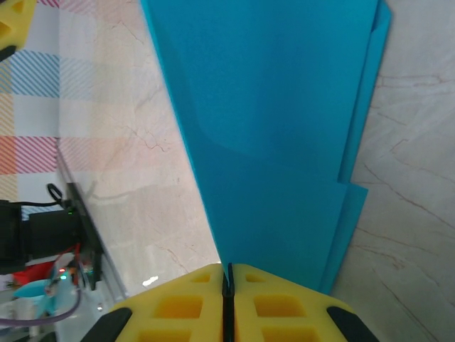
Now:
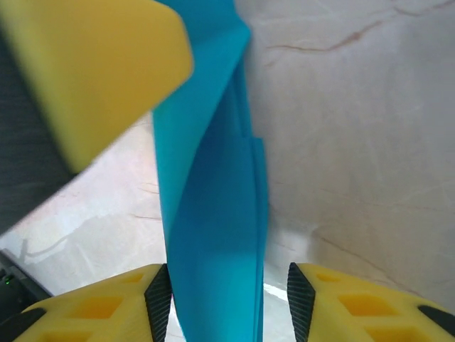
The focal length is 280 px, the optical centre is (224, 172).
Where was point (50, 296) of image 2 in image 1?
[101, 245]
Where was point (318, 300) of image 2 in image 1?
on the gripper
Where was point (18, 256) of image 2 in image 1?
[85, 193]
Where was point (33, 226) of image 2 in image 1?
[109, 169]
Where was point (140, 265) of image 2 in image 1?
[207, 249]
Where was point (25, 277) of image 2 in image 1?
[84, 214]
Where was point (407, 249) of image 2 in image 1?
out of view
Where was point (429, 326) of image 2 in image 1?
on the gripper
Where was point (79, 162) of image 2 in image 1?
moved
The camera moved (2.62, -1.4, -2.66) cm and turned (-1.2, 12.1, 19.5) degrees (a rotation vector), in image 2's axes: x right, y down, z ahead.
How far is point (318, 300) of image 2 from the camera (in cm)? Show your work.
In image 1: it moves with the camera, so can't triangulate
Estimated depth ≈ 6.5 cm
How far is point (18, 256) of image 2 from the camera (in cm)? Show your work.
In image 1: (85, 193)
Lens distortion: small
With the camera's turn undone = (85, 193) rotated by (1.2, -12.1, -19.5) degrees = (20, 252)
Shift in y = 252 - 256 = -4 px, too small to triangulate
Estimated depth ≈ 37.6 cm
